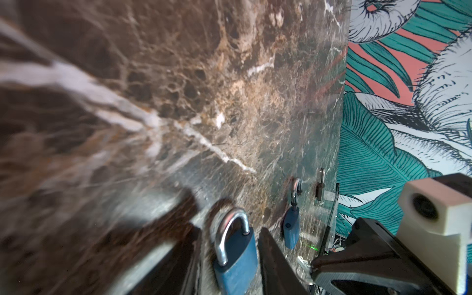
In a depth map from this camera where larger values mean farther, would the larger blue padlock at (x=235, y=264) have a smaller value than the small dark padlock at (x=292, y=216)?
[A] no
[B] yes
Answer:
B
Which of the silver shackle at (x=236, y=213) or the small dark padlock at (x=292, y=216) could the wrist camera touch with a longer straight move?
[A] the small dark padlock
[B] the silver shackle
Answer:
A
